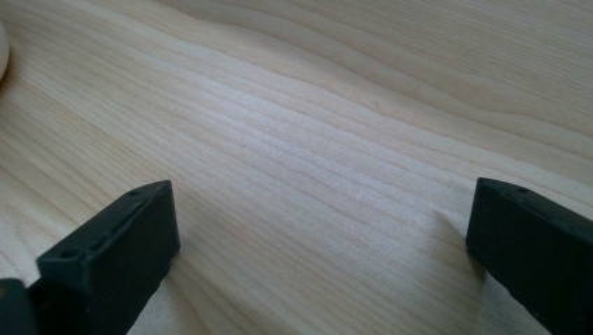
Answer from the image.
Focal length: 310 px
Prompt: What's the camera's distance to the surface at column 132, row 158, in cm? Leave out the unit.
Response: 11.1

Prompt: Estimate the real-world distance between the surface at column 118, row 134 and the surface at column 286, row 295. Measure in cm. Leave out the unit.
Response: 8.6

Prompt: Relative to the camera, is the surface at column 286, row 295 nearer than the surface at column 329, row 83?
Response: Yes

Prompt: What distance separates the surface at column 428, row 172 from the camera, in cm? Leave out the unit.
Response: 10.9

